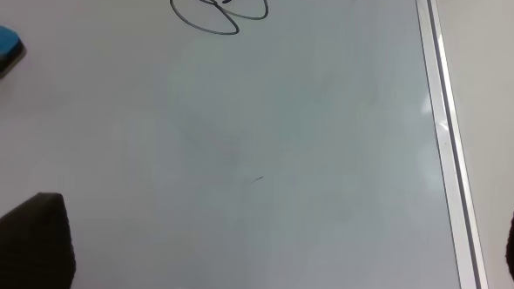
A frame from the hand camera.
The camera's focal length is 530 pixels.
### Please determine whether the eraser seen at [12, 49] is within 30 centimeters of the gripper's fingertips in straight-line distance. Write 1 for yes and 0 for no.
0

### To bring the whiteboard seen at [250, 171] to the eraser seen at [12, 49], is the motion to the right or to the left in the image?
Left.

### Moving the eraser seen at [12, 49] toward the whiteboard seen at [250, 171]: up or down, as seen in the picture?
Down.

